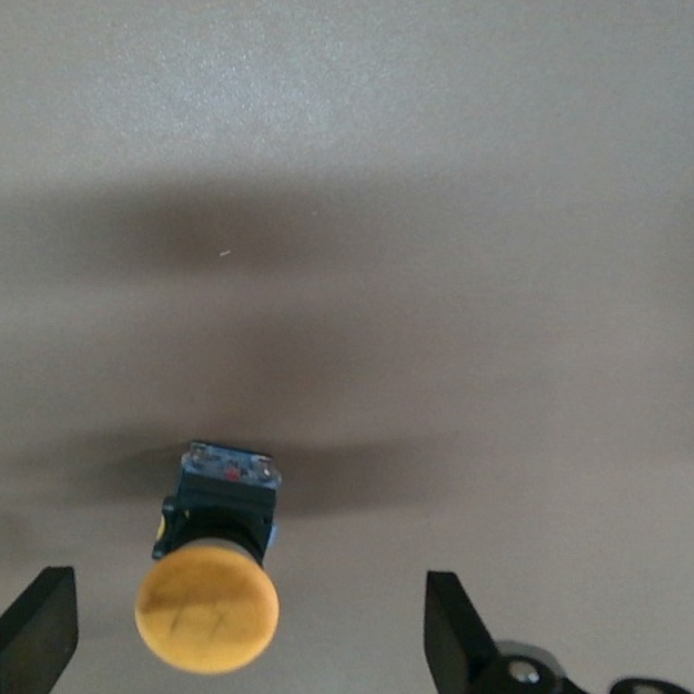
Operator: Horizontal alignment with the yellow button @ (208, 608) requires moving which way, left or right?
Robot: left
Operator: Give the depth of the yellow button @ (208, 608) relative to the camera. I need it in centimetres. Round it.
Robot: roughly 16 centimeters
